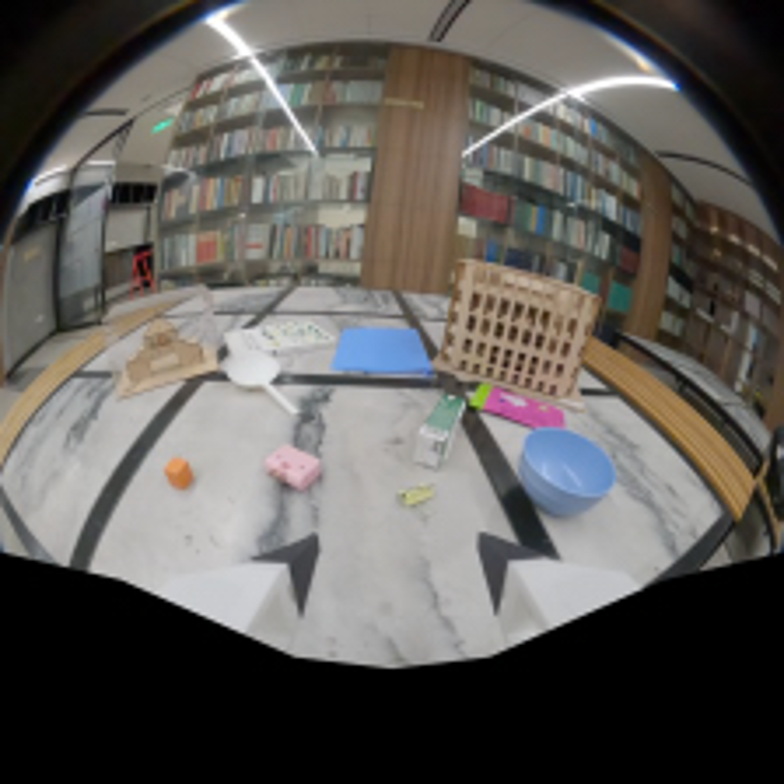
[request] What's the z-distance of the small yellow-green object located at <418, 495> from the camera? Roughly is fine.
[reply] Looks like 361 millimetres.
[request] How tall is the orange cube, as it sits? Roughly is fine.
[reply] It stands 29 millimetres high.
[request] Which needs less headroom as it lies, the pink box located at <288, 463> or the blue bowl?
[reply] It's the pink box.
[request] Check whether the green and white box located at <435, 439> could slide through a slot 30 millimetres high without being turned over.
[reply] Nope
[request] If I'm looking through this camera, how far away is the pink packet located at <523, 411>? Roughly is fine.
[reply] Close to 576 millimetres.
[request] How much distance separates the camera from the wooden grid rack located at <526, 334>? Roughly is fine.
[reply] It's about 641 millimetres away.
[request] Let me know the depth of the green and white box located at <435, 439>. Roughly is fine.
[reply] Looks like 400 millimetres.
